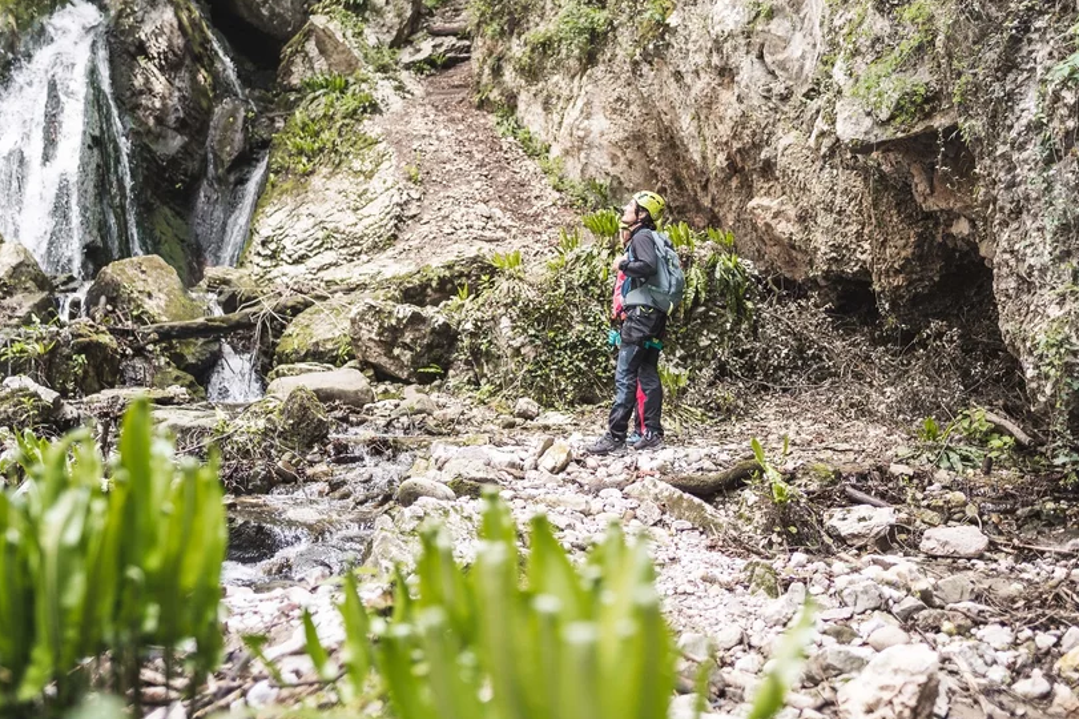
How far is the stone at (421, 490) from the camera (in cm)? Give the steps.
Opposite edges: (396, 498), (453, 491)
Real span ≈ 35.2 cm
Apparent span = √((453 - 396)² + (498 - 491)²) = 57 px
Focal length ≈ 870 px
Distance = focal length · real span / apparent span = 870 · 35.2 / 57 = 537.3 cm
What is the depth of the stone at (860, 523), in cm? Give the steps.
Opposite edges: (826, 530), (895, 516)
Real span ≈ 37.5 cm
Apparent span = √((895 - 826)² + (530 - 516)²) = 70 px
Distance = focal length · real span / apparent span = 870 · 37.5 / 70 = 466.1 cm
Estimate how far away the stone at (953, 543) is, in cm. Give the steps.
Opposite edges: (920, 542), (988, 542)
Real span ≈ 34.5 cm
Apparent span = 988 - 920 = 68 px
Distance = focal length · real span / apparent span = 870 · 34.5 / 68 = 441.4 cm
